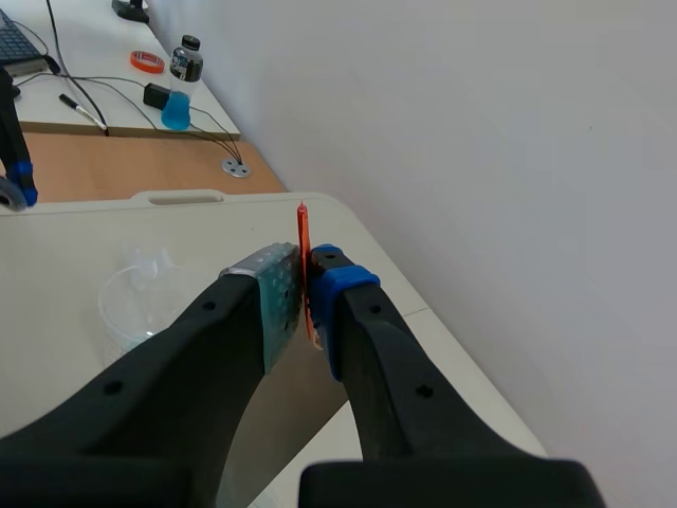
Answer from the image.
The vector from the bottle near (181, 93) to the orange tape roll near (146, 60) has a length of 31 centimeters.
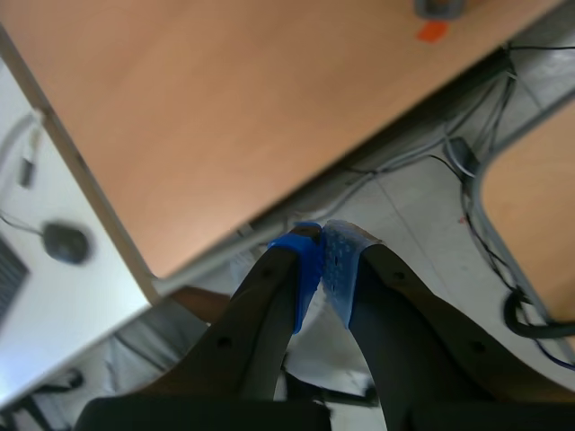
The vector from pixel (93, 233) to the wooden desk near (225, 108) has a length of 30 centimeters.
